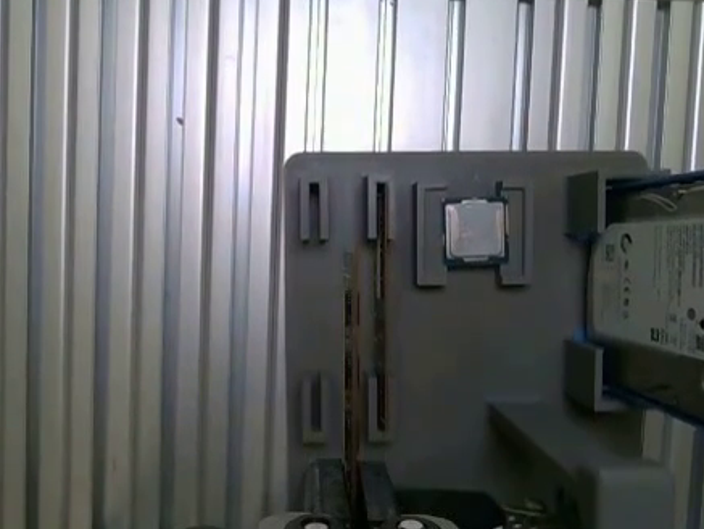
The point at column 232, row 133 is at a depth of 36 cm.
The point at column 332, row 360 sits 36 cm from the camera.
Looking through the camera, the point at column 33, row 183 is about 35 cm away.
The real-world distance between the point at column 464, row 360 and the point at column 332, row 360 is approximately 7 cm.
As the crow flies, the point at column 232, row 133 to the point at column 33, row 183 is 12 cm.
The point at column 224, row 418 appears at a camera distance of 36 cm.
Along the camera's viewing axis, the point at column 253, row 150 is 36 cm out.
